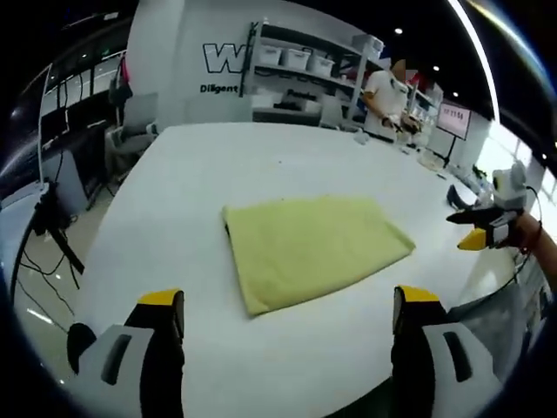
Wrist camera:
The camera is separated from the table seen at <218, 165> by 49.7 centimetres.
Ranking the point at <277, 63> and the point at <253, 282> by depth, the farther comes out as the point at <277, 63>.
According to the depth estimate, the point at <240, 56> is 183.9 centimetres from the camera.
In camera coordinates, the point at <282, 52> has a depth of 164.6 centimetres.
